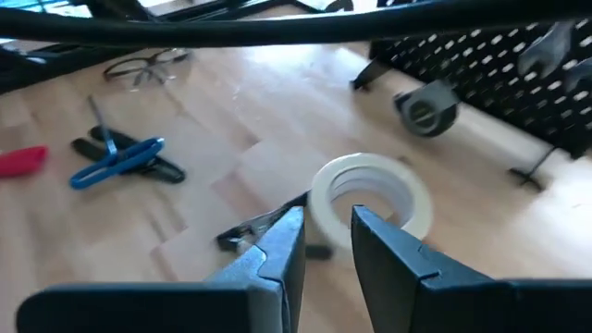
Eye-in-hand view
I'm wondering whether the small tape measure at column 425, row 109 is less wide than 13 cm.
Yes.

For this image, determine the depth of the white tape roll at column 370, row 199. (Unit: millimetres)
Around 329 mm.

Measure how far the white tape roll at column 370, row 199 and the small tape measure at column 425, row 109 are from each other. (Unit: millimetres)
Around 119 mm.

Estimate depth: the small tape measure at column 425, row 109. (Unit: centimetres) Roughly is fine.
Around 34 cm.

